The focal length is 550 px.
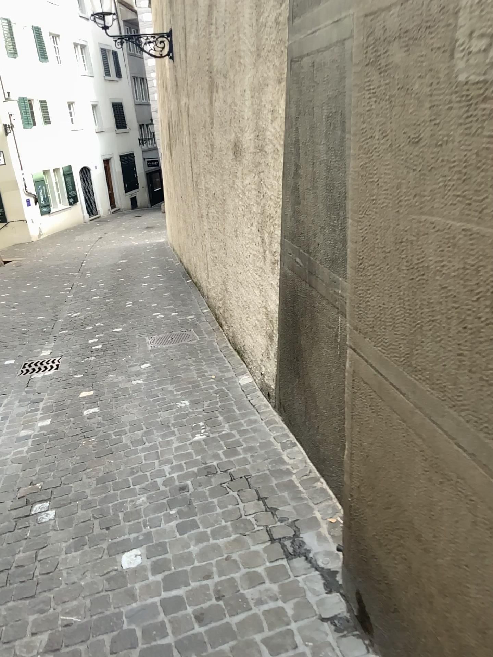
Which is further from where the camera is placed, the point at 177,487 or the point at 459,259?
the point at 177,487

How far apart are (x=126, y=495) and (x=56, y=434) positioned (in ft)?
3.66

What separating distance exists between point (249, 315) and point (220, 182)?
4.63ft

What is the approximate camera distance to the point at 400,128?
45.2 inches

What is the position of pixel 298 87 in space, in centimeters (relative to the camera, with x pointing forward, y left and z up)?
(218, -21, 94)

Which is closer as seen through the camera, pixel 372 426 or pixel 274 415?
pixel 372 426

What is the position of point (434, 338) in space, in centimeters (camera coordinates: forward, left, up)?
(111, -38, -4)

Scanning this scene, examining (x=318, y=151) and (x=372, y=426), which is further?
(x=318, y=151)

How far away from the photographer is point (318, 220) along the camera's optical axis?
7.05 feet

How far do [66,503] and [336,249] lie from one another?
6.16 ft

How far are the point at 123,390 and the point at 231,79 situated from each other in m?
2.44

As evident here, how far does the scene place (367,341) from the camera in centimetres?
148

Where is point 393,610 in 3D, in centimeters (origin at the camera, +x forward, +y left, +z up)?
(154, -42, -82)

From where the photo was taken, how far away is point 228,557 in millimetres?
2209

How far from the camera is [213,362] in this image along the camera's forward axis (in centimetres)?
471

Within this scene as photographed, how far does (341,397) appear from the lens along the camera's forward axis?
2.23 meters

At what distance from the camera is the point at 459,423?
3.47 ft

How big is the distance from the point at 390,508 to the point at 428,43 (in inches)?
43.8

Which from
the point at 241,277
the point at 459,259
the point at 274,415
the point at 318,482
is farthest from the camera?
the point at 241,277

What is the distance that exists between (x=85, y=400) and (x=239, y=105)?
2.43 meters

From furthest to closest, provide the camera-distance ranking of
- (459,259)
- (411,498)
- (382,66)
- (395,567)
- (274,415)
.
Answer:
(274,415)
(395,567)
(411,498)
(382,66)
(459,259)

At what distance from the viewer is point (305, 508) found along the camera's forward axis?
8.03 feet

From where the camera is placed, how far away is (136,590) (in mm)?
2090
